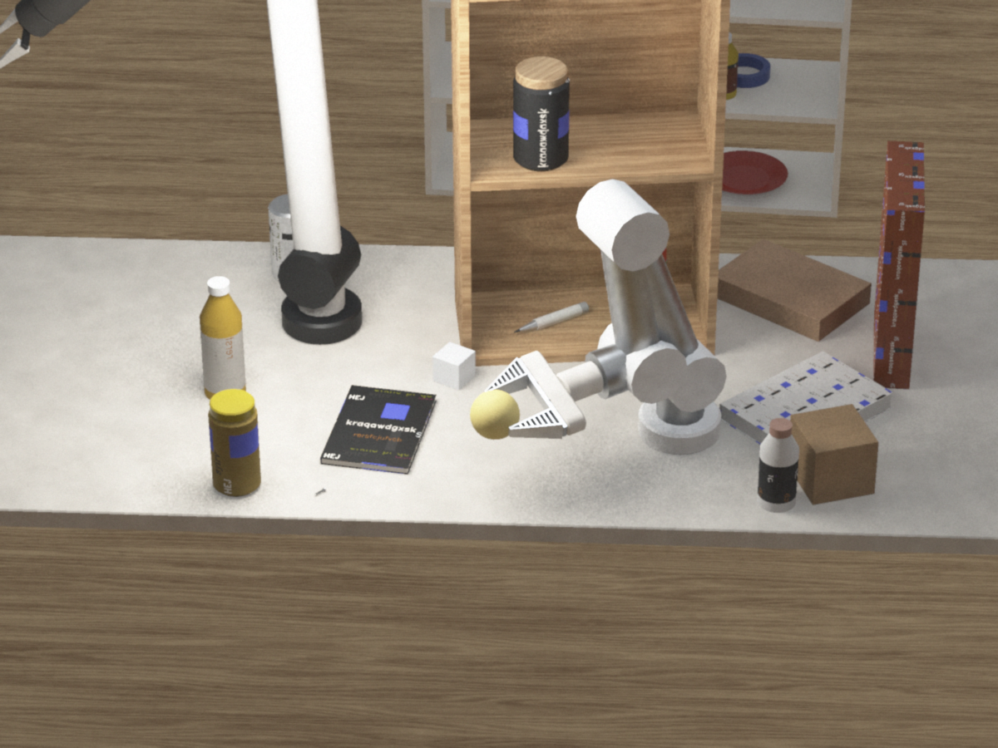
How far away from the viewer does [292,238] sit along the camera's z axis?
4615 mm

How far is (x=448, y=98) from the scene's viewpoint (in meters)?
6.29

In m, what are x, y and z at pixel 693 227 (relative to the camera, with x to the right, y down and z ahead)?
(0.284, -0.215, 4.581)

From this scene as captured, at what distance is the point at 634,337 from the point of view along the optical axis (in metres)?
4.18

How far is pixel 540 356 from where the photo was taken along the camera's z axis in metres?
4.22

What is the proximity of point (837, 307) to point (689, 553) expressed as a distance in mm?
987

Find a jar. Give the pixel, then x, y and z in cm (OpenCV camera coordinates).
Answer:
(234,443), at (-35.1, 9.2, 416.8)

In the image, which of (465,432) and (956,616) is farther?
(956,616)

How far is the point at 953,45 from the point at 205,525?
322.5 centimetres

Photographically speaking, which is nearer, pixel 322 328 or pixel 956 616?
pixel 322 328

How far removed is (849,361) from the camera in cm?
449.2

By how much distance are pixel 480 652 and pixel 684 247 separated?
93.4 cm

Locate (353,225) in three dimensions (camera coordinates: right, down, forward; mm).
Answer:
(-295, -300, 6324)

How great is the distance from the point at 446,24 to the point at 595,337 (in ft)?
8.63

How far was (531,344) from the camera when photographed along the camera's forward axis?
4507mm

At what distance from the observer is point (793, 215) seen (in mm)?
6352

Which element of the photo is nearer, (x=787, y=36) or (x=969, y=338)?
(x=969, y=338)

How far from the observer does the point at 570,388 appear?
418.1cm
